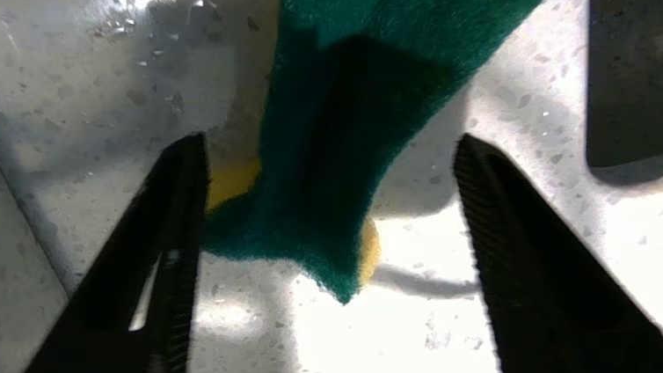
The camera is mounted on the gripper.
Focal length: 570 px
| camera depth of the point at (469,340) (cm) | 19.1 |
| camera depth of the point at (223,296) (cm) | 17.2 |
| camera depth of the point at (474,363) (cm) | 19.7 |
